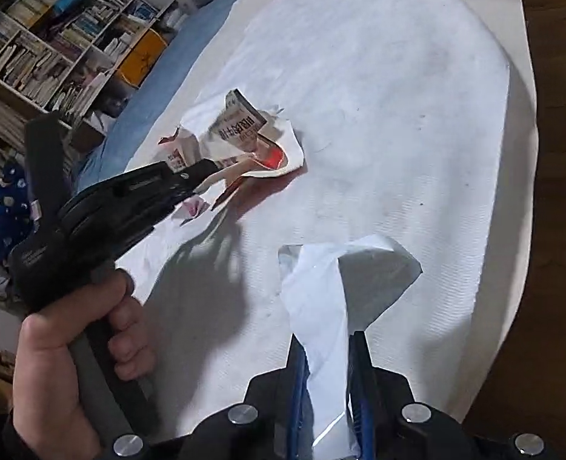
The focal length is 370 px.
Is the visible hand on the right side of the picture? No, the hand is on the left side.
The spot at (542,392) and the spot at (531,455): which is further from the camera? The spot at (542,392)
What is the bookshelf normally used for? It is used for storing books.
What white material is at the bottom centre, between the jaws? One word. Paper.
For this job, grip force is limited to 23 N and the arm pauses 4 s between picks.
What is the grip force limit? 23 N
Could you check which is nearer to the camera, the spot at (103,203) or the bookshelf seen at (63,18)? The spot at (103,203)
